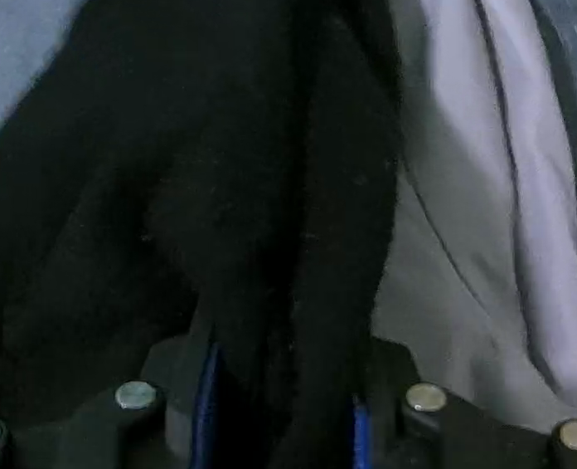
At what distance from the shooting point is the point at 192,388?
0.283ft

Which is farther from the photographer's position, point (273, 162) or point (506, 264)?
point (506, 264)

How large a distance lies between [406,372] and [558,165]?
11.7 cm

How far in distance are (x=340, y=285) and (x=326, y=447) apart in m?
0.04

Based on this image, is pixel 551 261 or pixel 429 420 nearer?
pixel 429 420

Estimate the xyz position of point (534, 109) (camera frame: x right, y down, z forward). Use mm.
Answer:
(94, -45, 175)

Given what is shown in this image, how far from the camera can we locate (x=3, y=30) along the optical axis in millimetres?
508

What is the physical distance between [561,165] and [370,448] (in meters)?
0.14

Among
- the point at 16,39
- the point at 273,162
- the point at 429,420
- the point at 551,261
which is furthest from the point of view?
the point at 16,39

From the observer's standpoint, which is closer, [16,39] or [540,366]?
[540,366]

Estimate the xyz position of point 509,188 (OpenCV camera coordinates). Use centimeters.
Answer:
(7.8, -1.5, 16.9)

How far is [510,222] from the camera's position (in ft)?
0.54

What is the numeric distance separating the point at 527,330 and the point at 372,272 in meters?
0.07

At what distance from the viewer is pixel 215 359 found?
9.7 centimetres

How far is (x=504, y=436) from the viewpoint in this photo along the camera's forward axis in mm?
77

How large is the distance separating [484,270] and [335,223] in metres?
0.07

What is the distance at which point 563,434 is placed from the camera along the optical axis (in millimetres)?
72

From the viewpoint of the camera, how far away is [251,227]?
4.82 inches

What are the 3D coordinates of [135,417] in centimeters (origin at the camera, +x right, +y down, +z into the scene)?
(-2.4, 3.0, 7.6)

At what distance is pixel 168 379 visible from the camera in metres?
0.09

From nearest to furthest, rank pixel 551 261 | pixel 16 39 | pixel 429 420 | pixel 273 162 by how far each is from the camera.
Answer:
pixel 429 420 → pixel 273 162 → pixel 551 261 → pixel 16 39

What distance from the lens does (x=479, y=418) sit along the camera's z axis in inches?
3.09

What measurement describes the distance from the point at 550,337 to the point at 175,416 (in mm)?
122
